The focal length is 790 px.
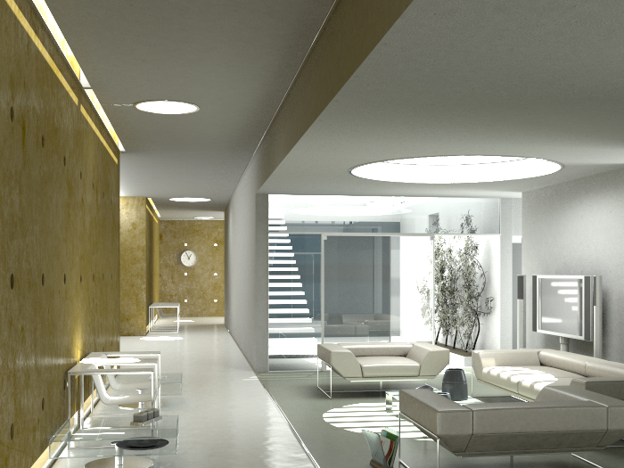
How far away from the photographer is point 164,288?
2657cm

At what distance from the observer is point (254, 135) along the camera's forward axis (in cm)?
1040

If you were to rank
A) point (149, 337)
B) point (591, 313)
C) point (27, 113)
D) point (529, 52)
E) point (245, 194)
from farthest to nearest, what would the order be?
point (149, 337), point (245, 194), point (591, 313), point (27, 113), point (529, 52)

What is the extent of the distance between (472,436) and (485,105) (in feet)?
7.66

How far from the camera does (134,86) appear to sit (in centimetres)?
770

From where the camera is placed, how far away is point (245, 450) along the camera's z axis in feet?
21.6

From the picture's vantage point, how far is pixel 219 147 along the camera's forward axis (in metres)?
11.4

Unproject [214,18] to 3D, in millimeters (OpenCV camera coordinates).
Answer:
(-690, -1522, 5673)

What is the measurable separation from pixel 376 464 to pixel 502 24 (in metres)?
3.55

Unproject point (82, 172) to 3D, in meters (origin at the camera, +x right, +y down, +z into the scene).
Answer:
(-2.26, -0.60, 7.85)

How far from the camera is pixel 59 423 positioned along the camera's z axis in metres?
6.37

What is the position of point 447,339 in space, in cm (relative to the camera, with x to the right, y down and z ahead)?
(261, 202, 1507)

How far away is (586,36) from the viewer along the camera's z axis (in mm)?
4055

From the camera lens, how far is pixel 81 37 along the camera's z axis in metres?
6.14

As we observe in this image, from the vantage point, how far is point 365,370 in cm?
935

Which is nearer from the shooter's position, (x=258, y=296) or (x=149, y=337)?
(x=258, y=296)

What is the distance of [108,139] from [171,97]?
2443 millimetres

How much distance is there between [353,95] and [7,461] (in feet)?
10.4

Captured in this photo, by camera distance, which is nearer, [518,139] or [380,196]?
[518,139]

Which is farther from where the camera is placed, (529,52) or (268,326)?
(268,326)

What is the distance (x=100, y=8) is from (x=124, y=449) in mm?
3163

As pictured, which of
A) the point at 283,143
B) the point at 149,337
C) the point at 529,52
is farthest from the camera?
the point at 149,337

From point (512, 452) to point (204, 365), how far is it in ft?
26.1
